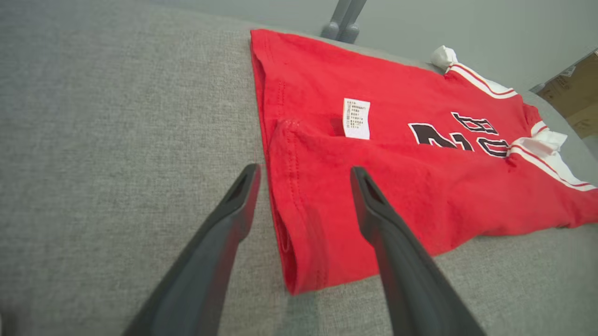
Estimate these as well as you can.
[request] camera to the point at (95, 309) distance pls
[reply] Estimated at 9 centimeters.
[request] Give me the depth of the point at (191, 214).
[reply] Its depth is about 12 centimeters.
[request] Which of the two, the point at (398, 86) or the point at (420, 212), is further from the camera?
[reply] The point at (398, 86).
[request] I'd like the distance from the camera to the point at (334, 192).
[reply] It's 15 centimeters away.
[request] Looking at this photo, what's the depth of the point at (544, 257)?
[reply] Estimated at 19 centimeters.
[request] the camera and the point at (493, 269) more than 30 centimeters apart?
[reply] no
